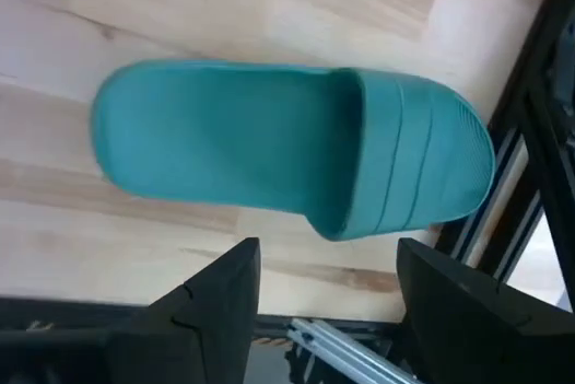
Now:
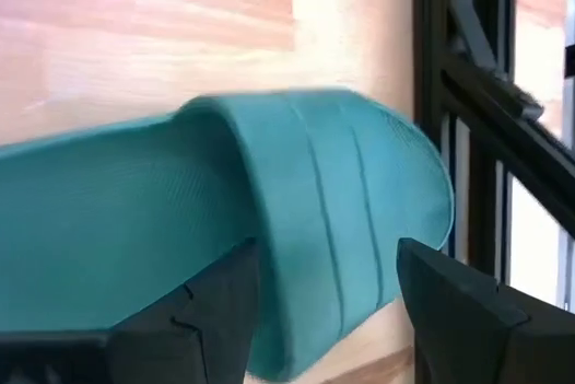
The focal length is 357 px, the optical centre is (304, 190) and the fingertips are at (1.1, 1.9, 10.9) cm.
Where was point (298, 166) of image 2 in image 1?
[390, 124]
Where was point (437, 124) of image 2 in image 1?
[506, 129]
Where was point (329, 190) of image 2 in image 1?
[402, 145]
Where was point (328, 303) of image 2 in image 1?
[375, 207]
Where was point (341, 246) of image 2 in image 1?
[394, 180]
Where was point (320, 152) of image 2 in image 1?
[405, 119]
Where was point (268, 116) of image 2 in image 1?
[383, 88]
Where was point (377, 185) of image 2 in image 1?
[433, 154]
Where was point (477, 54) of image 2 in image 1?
[558, 87]
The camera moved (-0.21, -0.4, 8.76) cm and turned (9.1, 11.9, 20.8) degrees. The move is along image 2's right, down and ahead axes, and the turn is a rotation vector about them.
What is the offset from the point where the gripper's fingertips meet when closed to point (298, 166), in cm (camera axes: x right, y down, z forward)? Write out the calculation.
In image 1: (390, 124)
Lens distortion: small
Corrected for the turn = (390, 124) rotated by (-9.1, -11.9, -20.8) degrees = (297, 169)
Disparity in y = 169 - 166 = 3 px, too small to triangulate
Estimated depth ≈ 11.3 cm
Right of the camera = (x - centre x) * depth / focal length = (298 - 304) * 11.3 / 357 = -0.2 cm
Down from the camera = (y - centre y) * depth / focal length = (166 - 190) * 11.3 / 357 = -0.8 cm
From the fingertips = (right, down, depth) - fingertips = (-0.2, -0.8, 11.3) - (1.1, 1.9, 10.9) = (-1.3, -2.7, 0.4) cm
Between the fingers? no
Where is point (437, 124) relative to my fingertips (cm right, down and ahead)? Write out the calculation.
In image 1: (506, 129)
Lens distortion: small
Corrected for the turn = (506, 129) rotated by (-9.1, -11.9, -20.8) degrees = (394, 140)
Disparity in x = 394 - 437 = -43 px
Pixels from centre = 394 - 304 = 90 px
Depth = (focal length * move right - pixels from centre * move ahead) / disparity = (357 * (-0.21) - 90 * 8.76) / (-43) = (-74.97 - 788.4) / (-43) = -863.37 / (-43) = 20.1 cm
Right of the camera = (x - centre x) * depth / focal length = (437 - 304) * 20.1 / 357 = 7.5 cm
Down from the camera = (y - centre y) * depth / focal length = (124 - 190) * 20.1 / 357 = -3.7 cm
From the fingertips = (right, down, depth) - fingertips = (7.5, -3.7, 20.1) - (1.1, 1.9, 10.9) = (6.4, -5.6, 9.2) cm
Between the fingers? no
